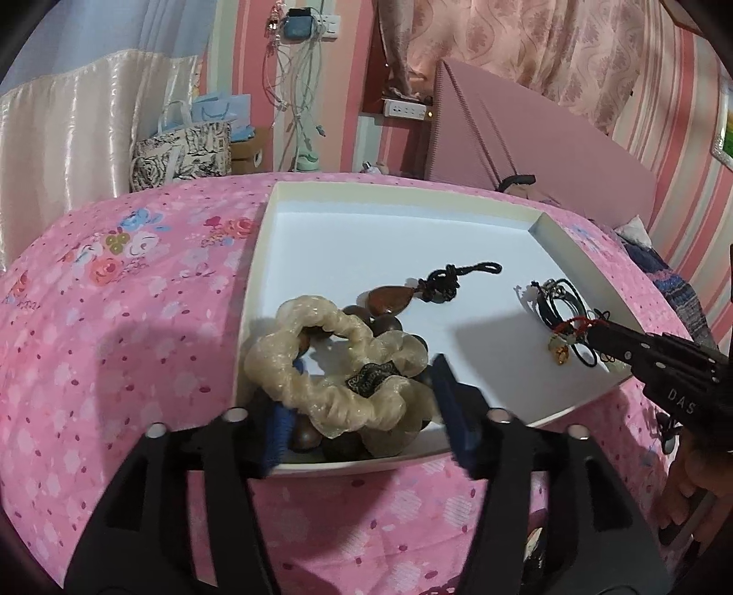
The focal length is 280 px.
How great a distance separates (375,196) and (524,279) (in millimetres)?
168

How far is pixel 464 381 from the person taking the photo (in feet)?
0.514

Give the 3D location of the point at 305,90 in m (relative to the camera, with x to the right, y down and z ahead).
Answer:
(-0.196, -0.658, 0.740)

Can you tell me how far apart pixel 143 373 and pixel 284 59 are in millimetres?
955

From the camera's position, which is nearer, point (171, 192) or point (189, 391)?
point (189, 391)

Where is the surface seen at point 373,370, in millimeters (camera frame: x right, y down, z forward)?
(3, 34, 118)

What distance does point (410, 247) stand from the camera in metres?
0.251

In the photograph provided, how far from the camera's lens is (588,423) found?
136mm

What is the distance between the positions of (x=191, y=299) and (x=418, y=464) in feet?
0.577

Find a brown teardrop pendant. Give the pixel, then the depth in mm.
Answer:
[389,300], 185 mm

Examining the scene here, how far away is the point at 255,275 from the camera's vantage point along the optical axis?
6.31 inches

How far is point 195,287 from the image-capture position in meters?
0.180

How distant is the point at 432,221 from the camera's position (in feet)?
0.958

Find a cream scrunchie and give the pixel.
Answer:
[339, 370]

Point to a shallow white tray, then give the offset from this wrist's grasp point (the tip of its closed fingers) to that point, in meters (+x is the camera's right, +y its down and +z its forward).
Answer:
(389,201), offset (0.024, -0.126, 0.146)

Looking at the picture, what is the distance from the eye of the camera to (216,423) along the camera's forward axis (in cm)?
6.8

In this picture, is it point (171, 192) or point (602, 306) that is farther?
point (171, 192)

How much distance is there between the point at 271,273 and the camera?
7.90 inches

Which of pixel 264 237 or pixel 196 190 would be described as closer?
pixel 264 237

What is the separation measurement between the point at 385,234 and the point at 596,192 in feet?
4.953
